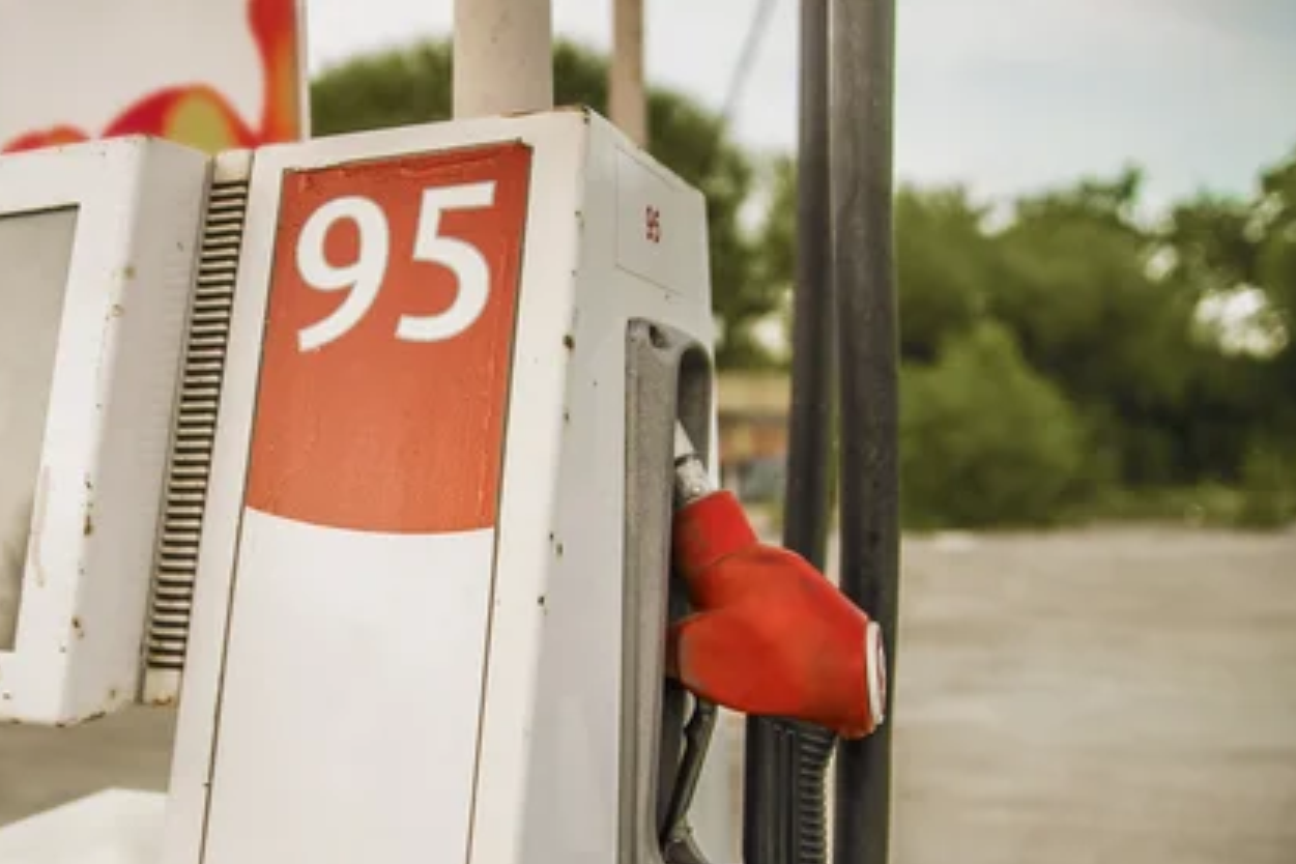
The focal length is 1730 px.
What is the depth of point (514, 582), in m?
1.036
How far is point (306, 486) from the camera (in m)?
1.107
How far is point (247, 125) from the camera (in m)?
1.673
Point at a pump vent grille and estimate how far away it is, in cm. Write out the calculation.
Location: (197, 427)
Edge pixels: (160, 669), (228, 178)
Span in the image = sqrt((228 - 160)^2 + (669 - 178)^2) = 496 px
Actual span ≈ 33.7 cm
Distance = focal length * actual span / span in the image = 1730 * 33.7 / 496 = 117.5 cm
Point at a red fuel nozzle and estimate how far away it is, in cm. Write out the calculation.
Location: (766, 623)
Edge pixels: (679, 464), (865, 735)
Span in the image = sqrt((865 - 679)^2 + (735 - 464)^2) = 329 px
Actual span ≈ 21.4 cm
Distance = focal length * actual span / span in the image = 1730 * 21.4 / 329 = 112.5 cm
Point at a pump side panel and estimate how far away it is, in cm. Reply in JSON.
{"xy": [358, 638], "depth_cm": 107.4}
